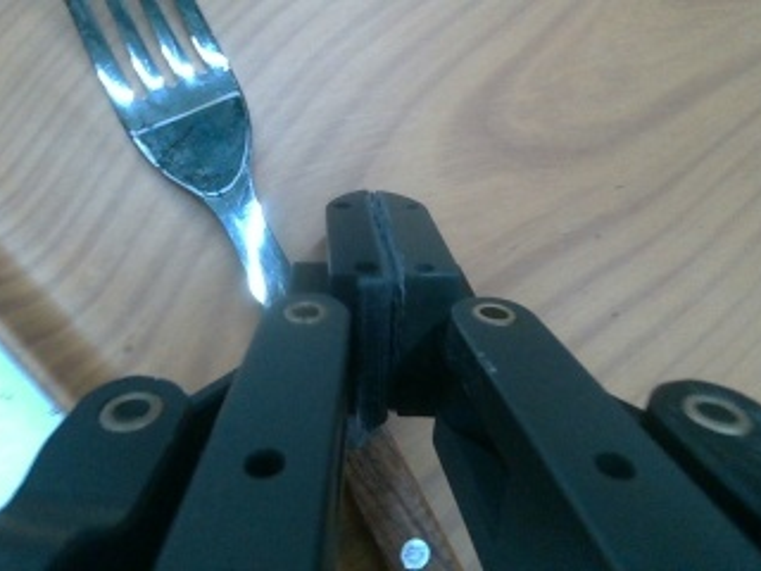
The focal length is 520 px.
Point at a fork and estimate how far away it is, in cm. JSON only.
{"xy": [181, 110], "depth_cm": 10.3}
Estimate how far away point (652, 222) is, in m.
0.123
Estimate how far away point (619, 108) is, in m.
0.122
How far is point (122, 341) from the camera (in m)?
0.101
